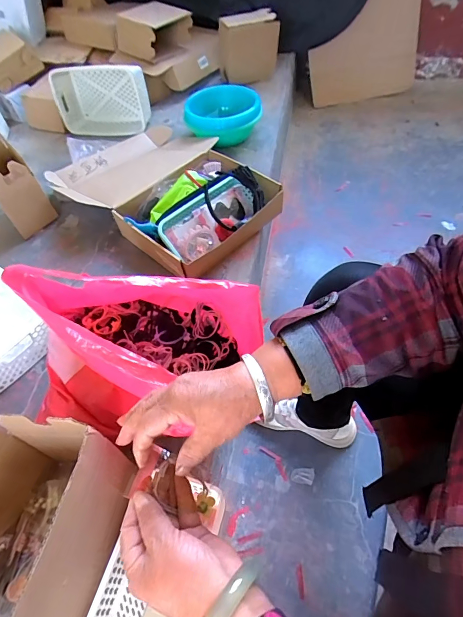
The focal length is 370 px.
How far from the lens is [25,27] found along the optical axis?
1495mm

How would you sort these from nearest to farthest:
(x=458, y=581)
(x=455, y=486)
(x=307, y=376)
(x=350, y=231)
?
1. (x=458, y=581)
2. (x=455, y=486)
3. (x=307, y=376)
4. (x=350, y=231)

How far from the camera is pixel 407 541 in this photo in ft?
0.969

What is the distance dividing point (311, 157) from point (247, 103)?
372 mm

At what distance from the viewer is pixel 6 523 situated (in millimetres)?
496

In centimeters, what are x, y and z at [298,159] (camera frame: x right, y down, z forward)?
(25.4, -56.7, 139.9)

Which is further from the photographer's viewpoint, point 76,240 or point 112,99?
point 112,99

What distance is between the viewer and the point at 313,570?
654mm

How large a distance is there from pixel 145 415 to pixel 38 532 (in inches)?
13.06

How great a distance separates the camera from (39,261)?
0.935 m

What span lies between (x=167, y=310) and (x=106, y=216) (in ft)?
1.580

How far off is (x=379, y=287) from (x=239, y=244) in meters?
0.560

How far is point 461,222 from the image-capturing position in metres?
1.125

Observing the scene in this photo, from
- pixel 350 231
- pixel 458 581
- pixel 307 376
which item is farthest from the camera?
pixel 350 231

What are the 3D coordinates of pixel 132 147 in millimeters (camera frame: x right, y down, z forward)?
(-323, -529, 1205)

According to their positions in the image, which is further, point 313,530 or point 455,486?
point 313,530

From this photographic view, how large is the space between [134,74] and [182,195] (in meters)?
0.555

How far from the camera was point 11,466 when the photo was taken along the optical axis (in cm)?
49.6

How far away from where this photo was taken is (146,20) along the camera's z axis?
1.360m

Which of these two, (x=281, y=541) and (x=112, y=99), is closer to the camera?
(x=281, y=541)

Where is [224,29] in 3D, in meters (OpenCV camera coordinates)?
(-0.028, -1.033, 1.364)

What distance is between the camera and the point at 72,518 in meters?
0.410

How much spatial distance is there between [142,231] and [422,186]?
97.3cm
